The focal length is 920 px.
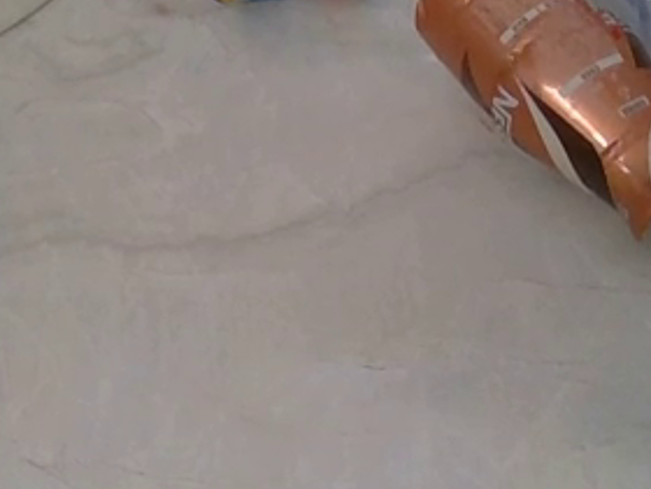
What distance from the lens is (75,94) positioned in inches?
19.20

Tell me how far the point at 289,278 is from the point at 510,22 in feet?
0.436

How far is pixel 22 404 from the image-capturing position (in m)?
0.394

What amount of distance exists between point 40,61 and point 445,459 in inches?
13.06

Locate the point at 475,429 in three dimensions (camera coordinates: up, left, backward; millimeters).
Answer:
(-65, -52, -325)

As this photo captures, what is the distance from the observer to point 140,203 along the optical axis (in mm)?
432

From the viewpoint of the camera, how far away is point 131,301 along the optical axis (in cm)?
40.3

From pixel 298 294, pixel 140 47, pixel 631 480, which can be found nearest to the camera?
pixel 631 480

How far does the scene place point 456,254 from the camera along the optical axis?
36.3 cm

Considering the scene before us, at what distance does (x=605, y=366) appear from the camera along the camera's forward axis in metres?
0.322

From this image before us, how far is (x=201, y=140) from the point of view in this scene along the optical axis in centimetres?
44.0

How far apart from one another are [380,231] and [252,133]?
0.294 ft

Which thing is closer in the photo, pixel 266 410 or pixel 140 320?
pixel 266 410

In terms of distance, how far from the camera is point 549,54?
32.6 cm

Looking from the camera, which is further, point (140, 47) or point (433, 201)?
point (140, 47)

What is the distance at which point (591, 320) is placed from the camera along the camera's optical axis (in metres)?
0.332

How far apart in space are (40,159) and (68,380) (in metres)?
0.135

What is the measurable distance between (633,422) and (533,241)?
79mm

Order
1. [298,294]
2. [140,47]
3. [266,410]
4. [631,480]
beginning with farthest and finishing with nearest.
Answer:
[140,47], [298,294], [266,410], [631,480]

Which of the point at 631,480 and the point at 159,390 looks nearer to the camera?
the point at 631,480

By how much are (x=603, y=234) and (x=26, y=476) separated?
0.251m

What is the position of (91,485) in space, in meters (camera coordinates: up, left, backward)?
(-0.097, 0.095, -0.362)

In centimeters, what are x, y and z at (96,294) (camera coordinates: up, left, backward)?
(-2.3, 10.5, -41.2)
